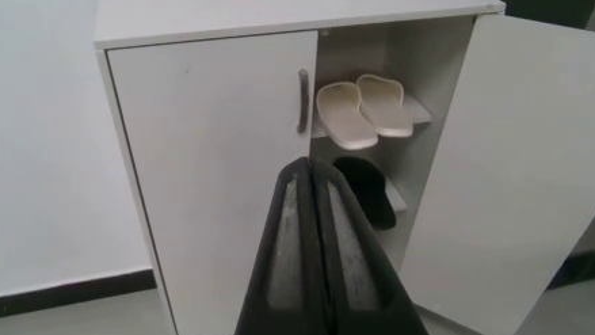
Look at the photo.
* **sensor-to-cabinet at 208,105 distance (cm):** 52.3
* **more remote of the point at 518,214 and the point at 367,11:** point at 518,214
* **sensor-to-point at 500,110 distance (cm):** 64.1
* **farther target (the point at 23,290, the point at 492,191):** point at 23,290
